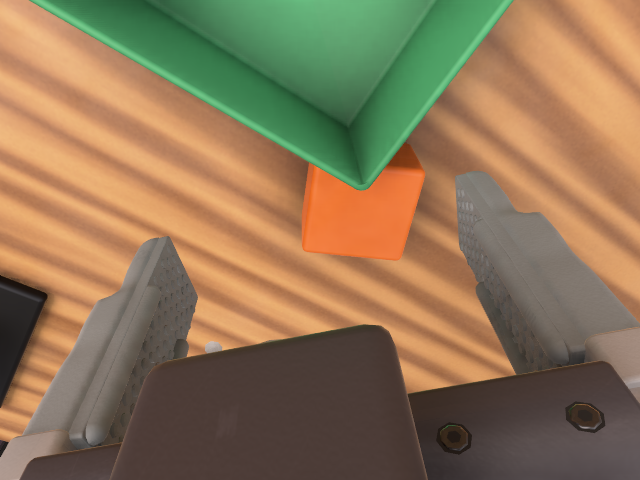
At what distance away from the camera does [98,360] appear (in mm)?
108

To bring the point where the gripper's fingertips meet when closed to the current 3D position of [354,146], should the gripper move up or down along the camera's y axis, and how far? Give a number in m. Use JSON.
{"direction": "up", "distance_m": 0.041}

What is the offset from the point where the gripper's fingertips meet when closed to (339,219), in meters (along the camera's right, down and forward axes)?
(0.010, -0.010, 0.055)

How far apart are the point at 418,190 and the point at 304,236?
0.06 meters

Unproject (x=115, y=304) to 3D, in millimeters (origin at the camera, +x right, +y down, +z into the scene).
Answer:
(-56, 18, 126)

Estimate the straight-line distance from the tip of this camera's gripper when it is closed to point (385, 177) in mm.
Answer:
60

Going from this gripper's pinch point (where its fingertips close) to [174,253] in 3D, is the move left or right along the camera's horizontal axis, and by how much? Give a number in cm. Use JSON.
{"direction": "left", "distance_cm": 4.8}

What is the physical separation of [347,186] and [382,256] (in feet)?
0.14

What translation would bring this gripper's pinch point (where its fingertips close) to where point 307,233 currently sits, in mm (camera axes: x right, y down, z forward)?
(-5, -3, 59)

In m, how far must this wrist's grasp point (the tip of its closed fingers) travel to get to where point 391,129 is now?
0.05

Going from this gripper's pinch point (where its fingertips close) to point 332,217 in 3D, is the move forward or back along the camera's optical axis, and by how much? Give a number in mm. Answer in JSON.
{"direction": "forward", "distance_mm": 55}

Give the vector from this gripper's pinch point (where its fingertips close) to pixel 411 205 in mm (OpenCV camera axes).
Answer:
(43, -16, 53)

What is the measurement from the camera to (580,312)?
0.293ft

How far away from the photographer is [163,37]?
168 millimetres

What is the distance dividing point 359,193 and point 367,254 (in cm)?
3.4

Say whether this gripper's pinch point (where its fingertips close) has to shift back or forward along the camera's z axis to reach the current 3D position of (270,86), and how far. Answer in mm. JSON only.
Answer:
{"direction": "forward", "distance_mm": 42}

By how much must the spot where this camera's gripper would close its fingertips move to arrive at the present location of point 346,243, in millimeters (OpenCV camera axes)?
(14, 2, 63)

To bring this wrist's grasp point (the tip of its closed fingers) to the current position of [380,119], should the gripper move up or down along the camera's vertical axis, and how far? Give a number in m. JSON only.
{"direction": "up", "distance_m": 0.049}

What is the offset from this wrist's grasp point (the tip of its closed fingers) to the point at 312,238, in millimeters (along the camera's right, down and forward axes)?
(-3, -1, 61)

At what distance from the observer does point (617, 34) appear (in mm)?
207
